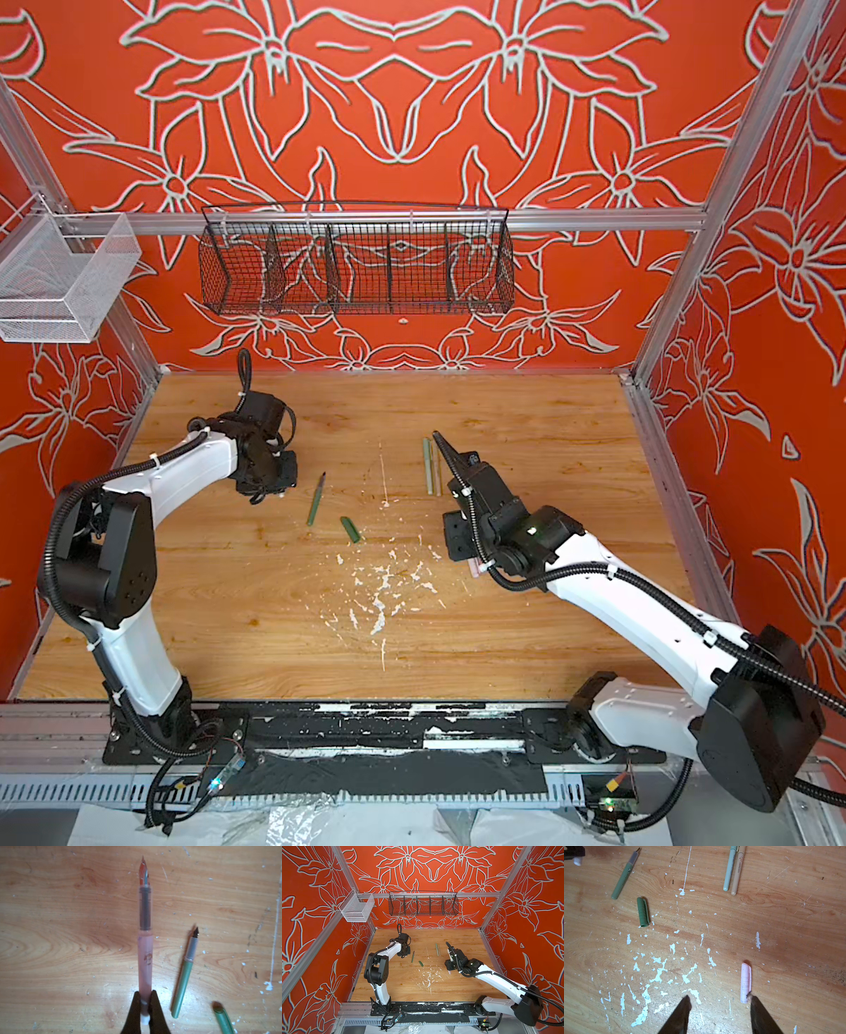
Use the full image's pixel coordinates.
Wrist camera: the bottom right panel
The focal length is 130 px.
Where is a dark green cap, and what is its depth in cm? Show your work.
Location: (643, 912)
Edge pixels: (641, 897), (645, 926)
Span in pixels = √((645 − 641)² + (926 − 897)²) = 29 px
True span ≈ 5.9 cm
Depth = focal length × true span / span in pixels = 130 × 5.9 / 29 = 26.4 cm
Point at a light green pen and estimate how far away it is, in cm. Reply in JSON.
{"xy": [731, 857], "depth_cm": 25.7}
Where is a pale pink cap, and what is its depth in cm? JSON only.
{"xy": [746, 982], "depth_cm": 21.2}
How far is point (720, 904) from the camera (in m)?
0.254
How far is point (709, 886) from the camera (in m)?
0.263
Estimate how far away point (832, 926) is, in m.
0.223
